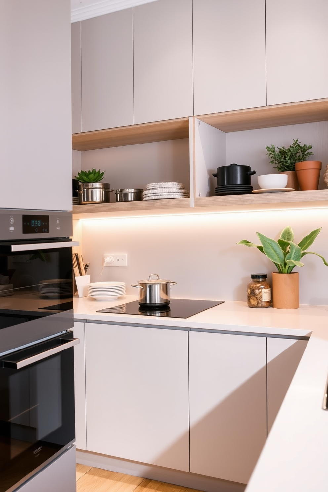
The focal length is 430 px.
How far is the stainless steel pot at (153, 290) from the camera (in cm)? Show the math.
Edges: (132, 284), (174, 284)
Physical size ≈ 22.4 cm
Size in pixels = 174 - 132 = 42 px
Distance from the camera = focal length * physical size / size in pixels = 430 * 22.4 / 42 = 229.3 cm
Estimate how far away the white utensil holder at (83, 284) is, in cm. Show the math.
Edges: (82, 275), (82, 297)
Physical size ≈ 14.0 cm
Size in pixels = 297 - 275 = 22 px
Distance from the camera = focal length * physical size / size in pixels = 430 * 14.0 / 22 = 273.6 cm
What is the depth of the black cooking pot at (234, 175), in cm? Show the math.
Edges: (212, 174), (255, 173)
Physical size ≈ 22.0 cm
Size in pixels = sqrt((255 - 212)^2 + (174 - 173)^2) = 43 px
Distance from the camera = focal length * physical size / size in pixels = 430 * 22.0 / 43 = 220.0 cm
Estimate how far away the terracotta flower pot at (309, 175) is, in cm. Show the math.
Edges: (308, 160), (308, 190)
Physical size ≈ 14.4 cm
Size in pixels = 190 - 160 = 30 px
Distance from the camera = focal length * physical size / size in pixels = 430 * 14.4 / 30 = 206.4 cm
